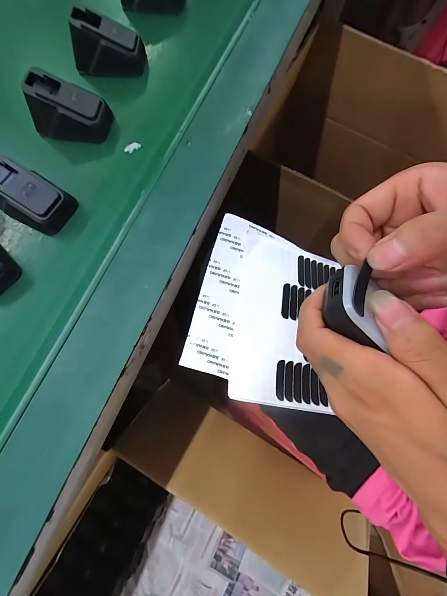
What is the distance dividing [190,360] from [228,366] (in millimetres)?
39

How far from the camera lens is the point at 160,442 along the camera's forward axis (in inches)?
19.96

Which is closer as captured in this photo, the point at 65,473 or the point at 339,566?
the point at 65,473

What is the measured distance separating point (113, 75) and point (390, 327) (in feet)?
1.189

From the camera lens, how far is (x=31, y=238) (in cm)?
24.2

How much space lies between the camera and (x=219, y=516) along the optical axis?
0.451m

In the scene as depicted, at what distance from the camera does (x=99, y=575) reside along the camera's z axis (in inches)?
20.50

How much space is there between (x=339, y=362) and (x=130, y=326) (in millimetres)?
154

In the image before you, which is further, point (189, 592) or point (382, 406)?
point (189, 592)

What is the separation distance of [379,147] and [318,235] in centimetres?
41.2

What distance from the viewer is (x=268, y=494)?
475 mm

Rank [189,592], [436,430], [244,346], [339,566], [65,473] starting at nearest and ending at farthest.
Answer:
[436,430], [65,473], [244,346], [339,566], [189,592]

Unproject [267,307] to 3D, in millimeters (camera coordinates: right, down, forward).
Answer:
(45, 10, 278)

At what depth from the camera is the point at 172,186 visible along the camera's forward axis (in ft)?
0.834

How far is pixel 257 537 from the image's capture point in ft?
1.437

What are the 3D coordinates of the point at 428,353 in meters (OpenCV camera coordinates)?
(0.094, 0.026, 0.126)

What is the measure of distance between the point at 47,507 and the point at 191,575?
0.528 meters

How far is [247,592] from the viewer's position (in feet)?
1.717

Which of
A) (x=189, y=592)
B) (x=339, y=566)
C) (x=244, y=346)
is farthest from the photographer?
(x=189, y=592)

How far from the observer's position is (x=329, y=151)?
0.780m

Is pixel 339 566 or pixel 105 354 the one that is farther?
pixel 339 566

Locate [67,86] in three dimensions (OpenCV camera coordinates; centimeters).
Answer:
(-14.5, -19.6, 25.0)

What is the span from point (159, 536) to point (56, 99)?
730mm
